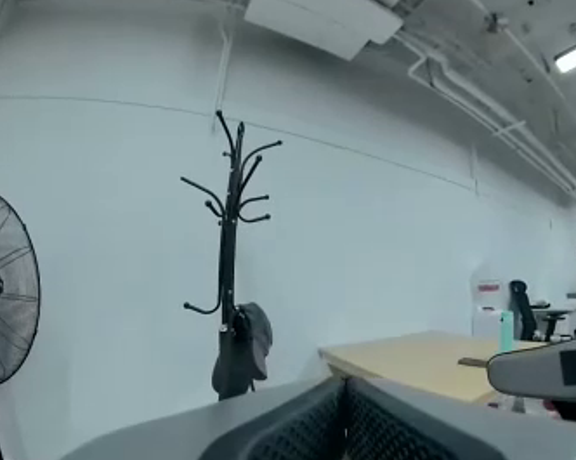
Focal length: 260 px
Please estimate how far the spot at [427, 325] lies from the spot at [228, 47]. [m] 2.71 metres
what depth is the spot at [228, 47] at
[m] 1.78 metres
Which one's further back, the spot at [392, 318] or the spot at [484, 342]? The spot at [392, 318]
